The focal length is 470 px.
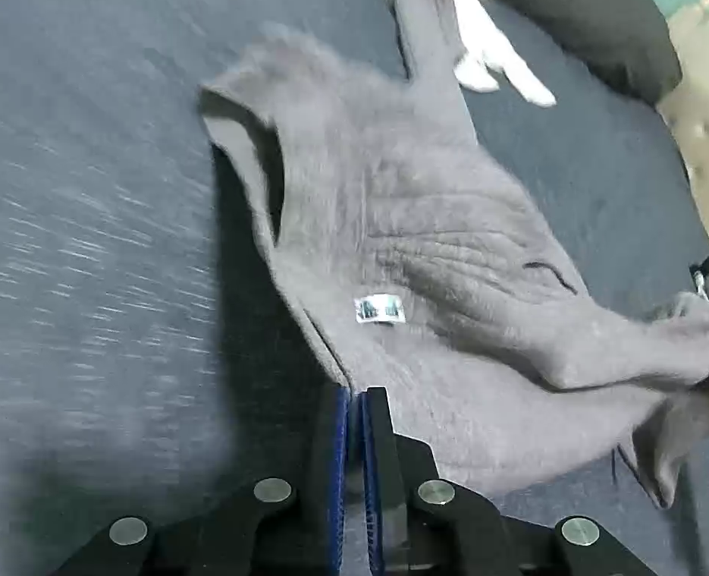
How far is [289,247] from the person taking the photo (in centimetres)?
14.7

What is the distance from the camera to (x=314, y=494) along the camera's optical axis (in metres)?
0.082

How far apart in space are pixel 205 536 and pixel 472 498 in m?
0.047

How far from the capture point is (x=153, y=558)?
0.208 feet

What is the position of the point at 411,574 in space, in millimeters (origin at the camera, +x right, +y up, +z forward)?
(9, -47, 66)

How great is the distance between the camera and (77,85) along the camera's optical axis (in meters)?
0.181

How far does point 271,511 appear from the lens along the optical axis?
0.245ft

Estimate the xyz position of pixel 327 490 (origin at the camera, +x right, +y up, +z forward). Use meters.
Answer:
(-0.005, -0.038, 0.083)

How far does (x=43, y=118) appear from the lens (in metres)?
0.167

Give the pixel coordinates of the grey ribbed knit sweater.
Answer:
(410, 228)

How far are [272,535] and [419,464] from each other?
0.112 ft

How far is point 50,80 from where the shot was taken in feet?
0.573

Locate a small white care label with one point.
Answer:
(378,309)

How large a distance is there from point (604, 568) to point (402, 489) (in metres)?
0.041

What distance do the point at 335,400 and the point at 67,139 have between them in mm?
163

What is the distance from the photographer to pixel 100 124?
0.180 meters
